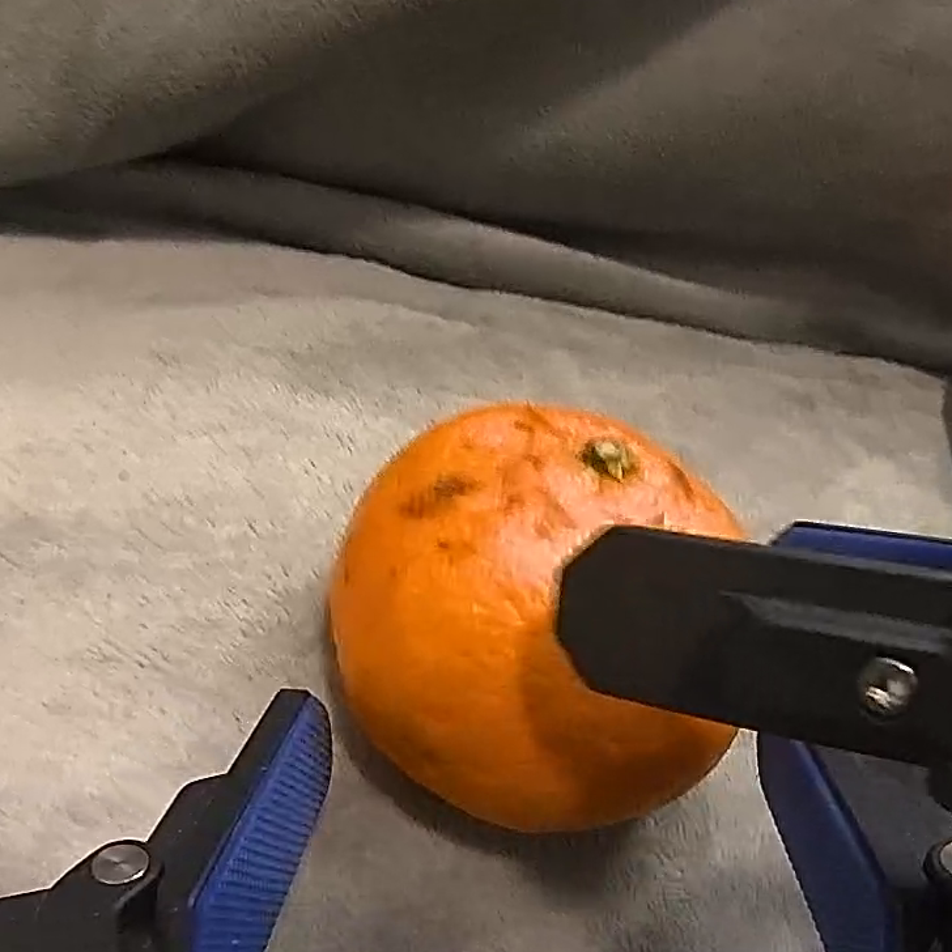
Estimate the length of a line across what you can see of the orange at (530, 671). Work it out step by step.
True span ≈ 6.5 cm
Edges: (524, 829), (541, 405)
Span in pixels = √((541 − 524)² + (829 − 405)²) = 424 px
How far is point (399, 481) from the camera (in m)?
0.119
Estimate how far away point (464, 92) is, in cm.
18.9
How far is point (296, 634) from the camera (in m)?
0.142
